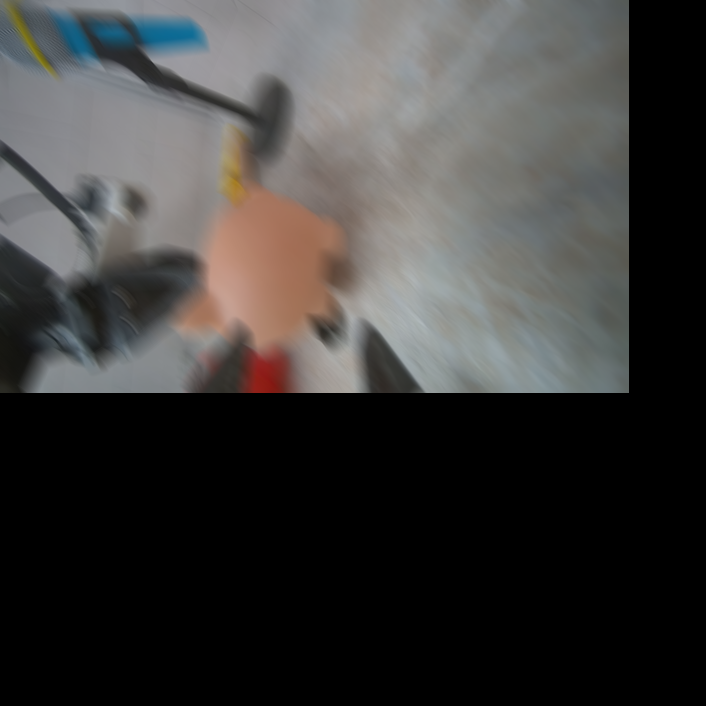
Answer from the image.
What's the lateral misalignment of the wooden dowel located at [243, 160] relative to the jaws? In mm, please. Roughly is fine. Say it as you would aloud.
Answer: one hundred eleven millimetres left
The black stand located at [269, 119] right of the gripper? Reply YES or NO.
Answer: NO
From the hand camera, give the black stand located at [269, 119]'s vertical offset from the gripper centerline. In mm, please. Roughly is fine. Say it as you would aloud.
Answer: fifty-one millimetres up
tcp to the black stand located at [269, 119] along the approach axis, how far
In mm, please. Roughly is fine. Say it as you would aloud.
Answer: two hundred eighty-two millimetres
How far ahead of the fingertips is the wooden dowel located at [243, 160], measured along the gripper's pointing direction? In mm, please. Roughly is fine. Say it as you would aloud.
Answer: three hundred twenty-two millimetres
